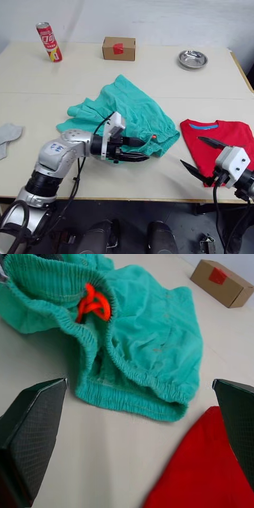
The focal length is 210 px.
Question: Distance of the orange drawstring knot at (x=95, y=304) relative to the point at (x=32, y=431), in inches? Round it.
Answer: Measured in 3D, the distance from the point at (x=32, y=431) to the orange drawstring knot at (x=95, y=304) is 5 inches.

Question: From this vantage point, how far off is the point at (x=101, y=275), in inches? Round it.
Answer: In this image, the depth of the point at (x=101, y=275) is roughly 6 inches.

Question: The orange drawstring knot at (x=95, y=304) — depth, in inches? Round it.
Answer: Along the camera's viewing axis, the orange drawstring knot at (x=95, y=304) is 6 inches out.

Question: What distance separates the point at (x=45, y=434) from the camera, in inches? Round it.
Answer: Along the camera's viewing axis, the point at (x=45, y=434) is 3 inches out.

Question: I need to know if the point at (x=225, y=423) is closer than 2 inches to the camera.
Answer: no

